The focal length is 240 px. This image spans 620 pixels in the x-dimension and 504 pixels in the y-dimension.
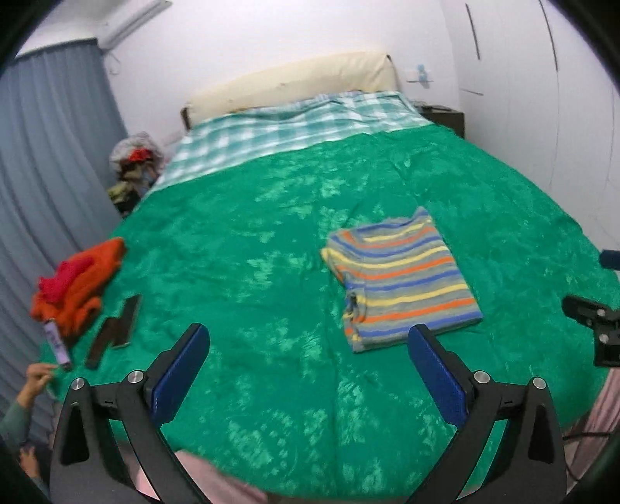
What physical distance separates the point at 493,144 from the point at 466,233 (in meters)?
1.706

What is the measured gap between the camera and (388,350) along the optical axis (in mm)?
267

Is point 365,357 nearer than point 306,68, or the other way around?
point 365,357

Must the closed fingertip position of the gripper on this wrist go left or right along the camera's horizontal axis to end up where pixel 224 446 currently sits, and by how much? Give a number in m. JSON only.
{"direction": "left", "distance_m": 0.095}

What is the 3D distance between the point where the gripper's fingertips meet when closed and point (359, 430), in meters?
0.174

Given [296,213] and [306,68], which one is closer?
[296,213]

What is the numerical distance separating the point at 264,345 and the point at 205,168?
1307 millimetres

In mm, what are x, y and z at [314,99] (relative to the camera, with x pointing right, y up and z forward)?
(63, 1096, 1409)

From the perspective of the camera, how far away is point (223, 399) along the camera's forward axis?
0.253 meters

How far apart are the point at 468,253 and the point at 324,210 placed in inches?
13.10

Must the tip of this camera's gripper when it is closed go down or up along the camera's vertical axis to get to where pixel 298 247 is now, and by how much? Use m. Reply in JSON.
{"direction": "up", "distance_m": 0.051}

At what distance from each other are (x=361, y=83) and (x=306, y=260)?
1643 millimetres

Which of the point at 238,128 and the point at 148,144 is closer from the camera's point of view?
the point at 238,128

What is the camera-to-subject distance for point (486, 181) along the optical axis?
477mm

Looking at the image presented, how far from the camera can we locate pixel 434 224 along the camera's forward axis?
1.375 feet

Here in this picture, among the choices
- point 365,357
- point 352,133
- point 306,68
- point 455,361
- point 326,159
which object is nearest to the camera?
point 455,361

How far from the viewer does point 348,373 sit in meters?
0.259

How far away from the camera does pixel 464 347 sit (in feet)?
0.762

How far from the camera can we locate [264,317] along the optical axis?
1.155 feet

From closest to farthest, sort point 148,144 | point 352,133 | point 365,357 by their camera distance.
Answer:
point 365,357 < point 352,133 < point 148,144

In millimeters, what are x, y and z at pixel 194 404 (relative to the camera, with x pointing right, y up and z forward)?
(-149, -202, 250)

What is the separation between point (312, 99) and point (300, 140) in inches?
21.05

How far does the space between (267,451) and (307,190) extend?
2.012ft

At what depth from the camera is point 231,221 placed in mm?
625

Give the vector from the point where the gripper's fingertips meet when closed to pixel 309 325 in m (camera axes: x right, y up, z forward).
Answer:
(0.007, -0.063, 0.195)

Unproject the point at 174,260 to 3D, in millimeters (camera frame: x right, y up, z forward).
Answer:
(-338, -14, 548)

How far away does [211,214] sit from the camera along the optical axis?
2.303ft
